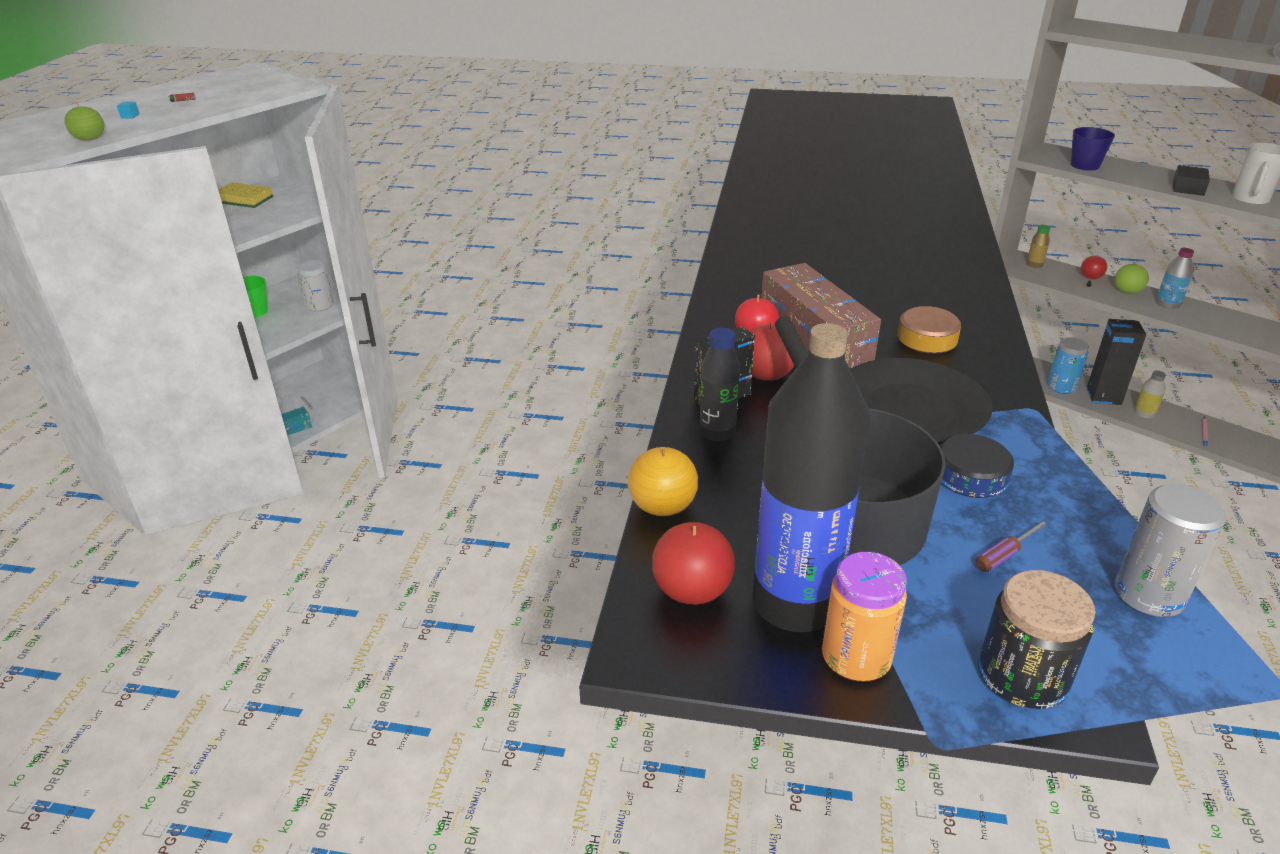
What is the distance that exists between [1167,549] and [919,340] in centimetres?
51.8

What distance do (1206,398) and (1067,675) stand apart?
2.065 metres

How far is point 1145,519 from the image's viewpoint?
0.897m

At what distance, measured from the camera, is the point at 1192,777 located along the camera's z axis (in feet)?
5.202

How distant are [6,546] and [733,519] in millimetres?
1826

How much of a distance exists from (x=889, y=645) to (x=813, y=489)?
0.532ft

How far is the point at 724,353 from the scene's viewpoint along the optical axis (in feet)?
3.647

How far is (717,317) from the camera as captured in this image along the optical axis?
4.702 ft

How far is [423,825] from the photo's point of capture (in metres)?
1.526

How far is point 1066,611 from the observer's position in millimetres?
800

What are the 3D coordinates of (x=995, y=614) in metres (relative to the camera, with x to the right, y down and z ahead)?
(0.314, 0.165, 0.830)

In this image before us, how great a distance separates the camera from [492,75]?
5.106 meters

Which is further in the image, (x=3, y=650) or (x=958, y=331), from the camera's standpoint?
(x=3, y=650)

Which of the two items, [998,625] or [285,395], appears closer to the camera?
[998,625]

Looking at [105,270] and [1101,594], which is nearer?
[1101,594]

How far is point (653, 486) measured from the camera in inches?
40.03

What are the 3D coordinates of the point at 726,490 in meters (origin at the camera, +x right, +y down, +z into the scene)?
(0.101, 0.074, 1.097)
